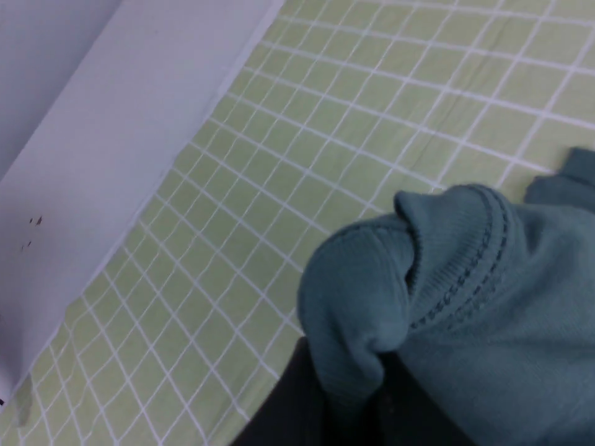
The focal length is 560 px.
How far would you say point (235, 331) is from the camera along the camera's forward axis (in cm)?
51.7

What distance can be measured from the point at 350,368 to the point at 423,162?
40.4cm

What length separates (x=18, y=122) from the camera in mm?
902

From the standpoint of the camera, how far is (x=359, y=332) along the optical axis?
0.091 meters

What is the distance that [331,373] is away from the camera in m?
0.094

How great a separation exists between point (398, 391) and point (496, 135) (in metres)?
0.397

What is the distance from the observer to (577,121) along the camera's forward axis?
0.403 m

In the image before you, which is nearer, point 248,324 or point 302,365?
point 302,365

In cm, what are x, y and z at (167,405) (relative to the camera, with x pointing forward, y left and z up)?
(52.7, 12.0, -16.9)

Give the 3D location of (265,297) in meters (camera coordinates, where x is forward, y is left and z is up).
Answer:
(0.511, 0.029, -0.067)

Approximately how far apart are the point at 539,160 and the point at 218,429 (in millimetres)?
336

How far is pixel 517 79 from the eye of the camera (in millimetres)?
463

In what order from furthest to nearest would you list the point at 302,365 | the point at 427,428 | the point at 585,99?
1. the point at 585,99
2. the point at 302,365
3. the point at 427,428

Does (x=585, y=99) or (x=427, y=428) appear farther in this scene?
(x=585, y=99)

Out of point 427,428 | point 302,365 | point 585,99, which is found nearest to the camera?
point 427,428

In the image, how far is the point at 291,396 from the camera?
89mm

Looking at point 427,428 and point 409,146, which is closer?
point 427,428

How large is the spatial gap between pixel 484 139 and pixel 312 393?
40.3 cm

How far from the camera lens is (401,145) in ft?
1.648

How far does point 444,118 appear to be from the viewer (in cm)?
49.0

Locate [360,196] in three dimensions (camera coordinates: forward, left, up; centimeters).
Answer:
(49.9, -5.6, 2.4)

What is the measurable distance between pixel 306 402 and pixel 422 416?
0.058ft
